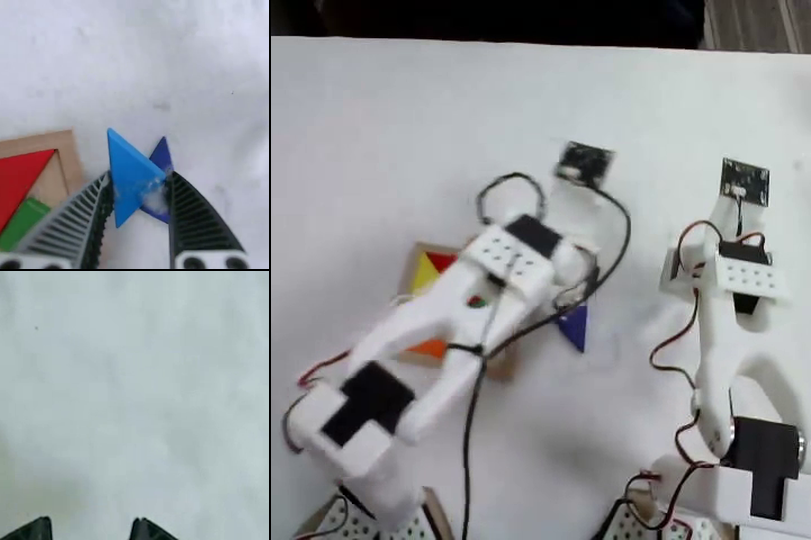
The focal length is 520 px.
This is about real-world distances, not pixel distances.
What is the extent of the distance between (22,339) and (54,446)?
0.030m

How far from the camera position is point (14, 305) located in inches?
5.54

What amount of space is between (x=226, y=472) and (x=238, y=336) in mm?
36

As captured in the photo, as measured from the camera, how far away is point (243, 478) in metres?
0.144

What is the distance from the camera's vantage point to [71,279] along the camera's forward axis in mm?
141

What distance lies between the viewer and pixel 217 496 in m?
0.144

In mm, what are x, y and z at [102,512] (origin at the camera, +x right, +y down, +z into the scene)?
(-9, 30, 143)

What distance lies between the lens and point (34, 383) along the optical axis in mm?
142

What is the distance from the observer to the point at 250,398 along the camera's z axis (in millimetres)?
143

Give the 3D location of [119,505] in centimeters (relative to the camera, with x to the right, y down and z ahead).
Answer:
(-0.4, 2.8, 14.3)

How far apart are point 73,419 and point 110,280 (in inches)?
1.49

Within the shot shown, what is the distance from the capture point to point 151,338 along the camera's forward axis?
0.142m

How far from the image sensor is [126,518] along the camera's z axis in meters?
0.144

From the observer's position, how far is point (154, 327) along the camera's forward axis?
142 millimetres

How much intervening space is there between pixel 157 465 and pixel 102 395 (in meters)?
0.025

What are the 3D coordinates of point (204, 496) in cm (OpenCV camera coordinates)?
(1.9, 2.5, 14.4)

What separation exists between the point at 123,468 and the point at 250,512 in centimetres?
3.7

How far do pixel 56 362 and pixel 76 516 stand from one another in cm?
4.3
